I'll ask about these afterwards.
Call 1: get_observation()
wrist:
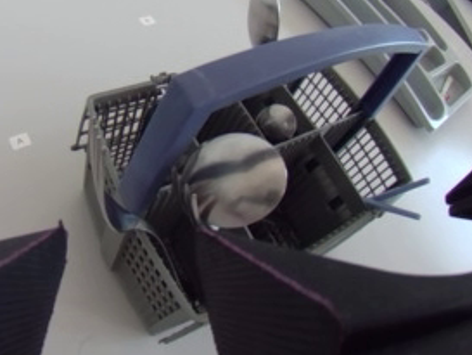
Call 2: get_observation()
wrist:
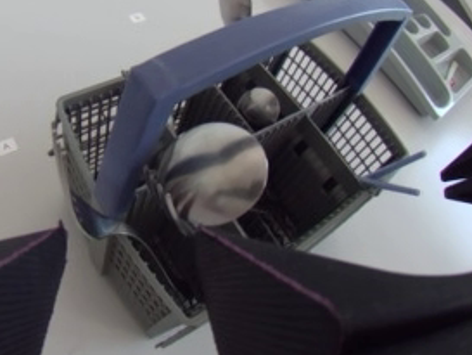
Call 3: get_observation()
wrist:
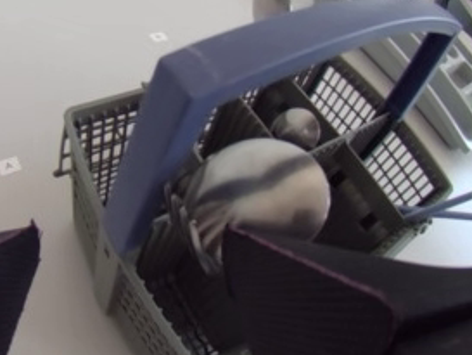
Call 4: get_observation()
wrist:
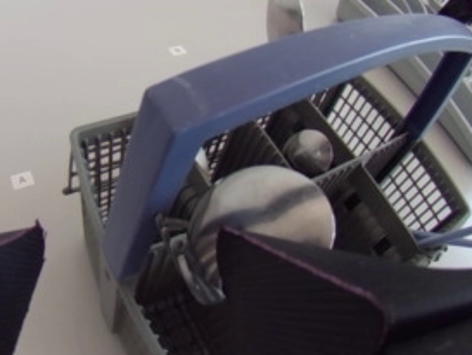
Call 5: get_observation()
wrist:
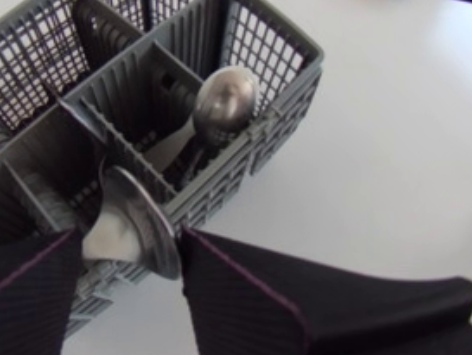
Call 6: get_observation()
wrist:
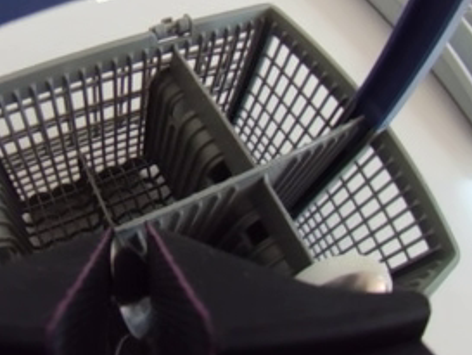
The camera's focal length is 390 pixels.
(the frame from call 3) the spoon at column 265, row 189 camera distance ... 12.5 centimeters
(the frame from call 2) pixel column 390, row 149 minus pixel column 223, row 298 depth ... 20.6 centimeters
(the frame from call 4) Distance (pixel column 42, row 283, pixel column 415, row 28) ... 26.7 centimeters
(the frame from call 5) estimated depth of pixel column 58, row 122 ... 18.3 centimeters
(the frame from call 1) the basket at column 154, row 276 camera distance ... 22.1 centimeters
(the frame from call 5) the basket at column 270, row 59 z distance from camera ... 23.7 centimeters
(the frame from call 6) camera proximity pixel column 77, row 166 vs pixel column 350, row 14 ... pixel column 77, row 166
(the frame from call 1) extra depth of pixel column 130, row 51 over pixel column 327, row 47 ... 24.8 centimeters
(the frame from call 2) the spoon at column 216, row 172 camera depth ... 16.3 centimeters
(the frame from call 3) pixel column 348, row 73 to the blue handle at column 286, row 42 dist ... 20.7 centimeters
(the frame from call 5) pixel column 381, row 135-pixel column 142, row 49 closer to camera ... pixel column 142, row 49
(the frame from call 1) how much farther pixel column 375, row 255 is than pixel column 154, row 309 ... 15.7 centimeters
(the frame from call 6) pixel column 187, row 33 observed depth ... 16.3 centimeters
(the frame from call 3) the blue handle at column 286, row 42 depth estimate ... 10.5 centimeters
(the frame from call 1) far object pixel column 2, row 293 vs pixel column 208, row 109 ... pixel column 208, row 109
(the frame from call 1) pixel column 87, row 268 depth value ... 28.9 centimeters
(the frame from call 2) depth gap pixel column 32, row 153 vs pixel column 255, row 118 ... 4.9 centimeters
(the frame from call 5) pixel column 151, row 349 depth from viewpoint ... 24.9 centimeters
